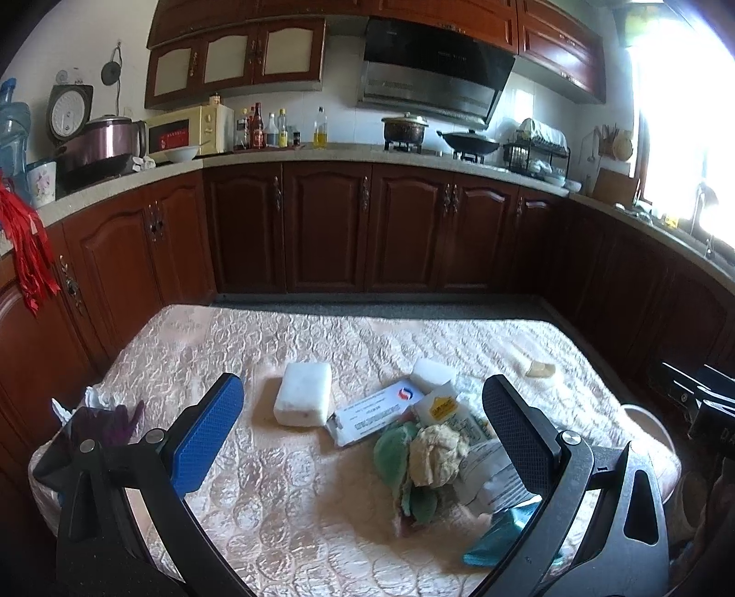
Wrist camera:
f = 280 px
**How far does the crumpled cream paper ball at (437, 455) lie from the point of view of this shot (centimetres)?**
20 cm

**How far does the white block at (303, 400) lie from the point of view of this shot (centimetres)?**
30 cm

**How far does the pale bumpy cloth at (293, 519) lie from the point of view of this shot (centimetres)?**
20 cm

